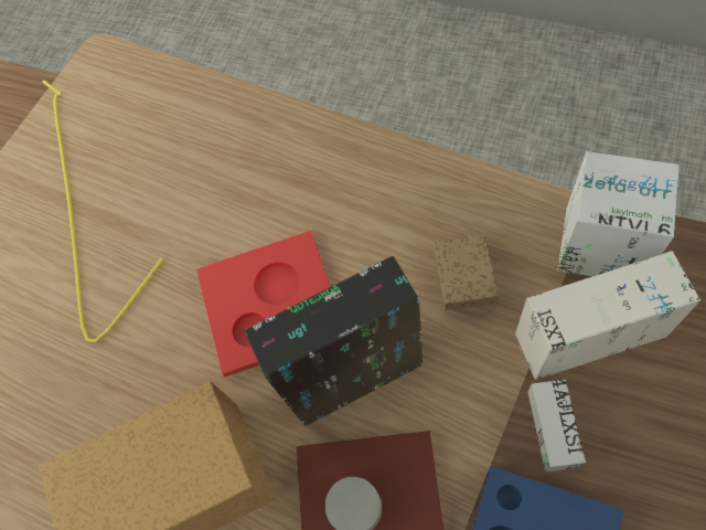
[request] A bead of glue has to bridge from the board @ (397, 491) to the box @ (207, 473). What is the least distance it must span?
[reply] roughly 2 centimeters
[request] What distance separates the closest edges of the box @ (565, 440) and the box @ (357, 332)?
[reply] roughly 8 centimeters
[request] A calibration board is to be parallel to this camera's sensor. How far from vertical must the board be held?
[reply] roughly 65 deg
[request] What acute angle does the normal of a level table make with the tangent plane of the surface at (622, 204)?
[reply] roughly 90 deg
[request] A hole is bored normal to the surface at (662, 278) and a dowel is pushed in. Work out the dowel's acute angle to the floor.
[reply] roughly 90 deg
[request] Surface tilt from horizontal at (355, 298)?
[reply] roughly 0 deg
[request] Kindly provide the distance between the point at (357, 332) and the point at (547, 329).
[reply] roughly 13 centimeters
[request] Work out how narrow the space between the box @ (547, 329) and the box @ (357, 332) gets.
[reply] roughly 7 centimeters
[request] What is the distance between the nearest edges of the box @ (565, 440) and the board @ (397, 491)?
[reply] roughly 7 centimeters
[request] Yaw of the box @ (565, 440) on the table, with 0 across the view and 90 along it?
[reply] roughly 84 deg
